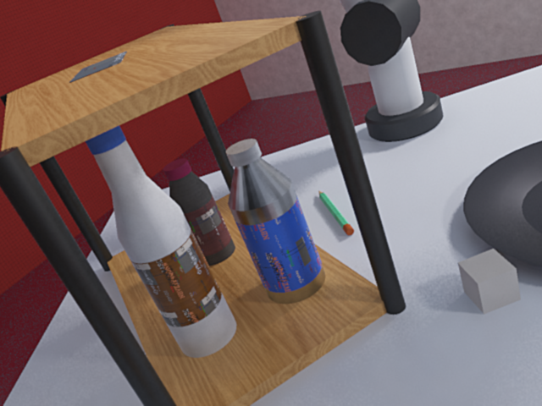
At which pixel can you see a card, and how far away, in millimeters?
(99, 66), 536 millimeters

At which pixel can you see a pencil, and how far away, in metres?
(336, 214), 0.644 metres

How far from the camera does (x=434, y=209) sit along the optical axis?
0.598m

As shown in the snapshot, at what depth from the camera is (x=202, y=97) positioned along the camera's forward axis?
0.735m

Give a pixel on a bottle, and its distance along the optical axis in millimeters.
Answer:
(273, 226), 474 millimeters

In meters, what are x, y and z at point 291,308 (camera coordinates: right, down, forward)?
(0.021, 0.104, 0.508)

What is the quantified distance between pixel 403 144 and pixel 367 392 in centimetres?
45.6

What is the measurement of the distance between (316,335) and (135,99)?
26.3 cm

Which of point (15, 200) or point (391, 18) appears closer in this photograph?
point (15, 200)

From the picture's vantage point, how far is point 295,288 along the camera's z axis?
0.505 meters

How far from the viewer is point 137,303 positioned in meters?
0.615

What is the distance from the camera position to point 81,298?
338 mm

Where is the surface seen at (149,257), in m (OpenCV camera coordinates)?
(-0.103, 0.047, 0.439)

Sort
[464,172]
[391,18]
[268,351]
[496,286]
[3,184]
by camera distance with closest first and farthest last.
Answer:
[3,184], [496,286], [268,351], [464,172], [391,18]

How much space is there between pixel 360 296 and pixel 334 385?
9.4 cm

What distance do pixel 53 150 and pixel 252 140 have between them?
0.199m

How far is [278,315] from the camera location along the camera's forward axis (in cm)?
50.5

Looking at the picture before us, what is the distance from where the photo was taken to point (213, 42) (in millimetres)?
405

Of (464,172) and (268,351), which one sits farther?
(464,172)

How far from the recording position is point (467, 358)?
0.403m
